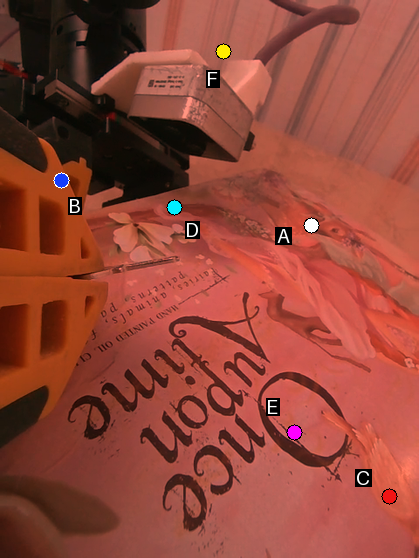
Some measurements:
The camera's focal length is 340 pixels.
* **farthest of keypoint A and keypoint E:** keypoint A
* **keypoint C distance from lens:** 8.4cm
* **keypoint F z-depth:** 66.2cm
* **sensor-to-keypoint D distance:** 16.0cm
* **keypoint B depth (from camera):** 6.9cm
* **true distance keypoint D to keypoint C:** 13.1cm
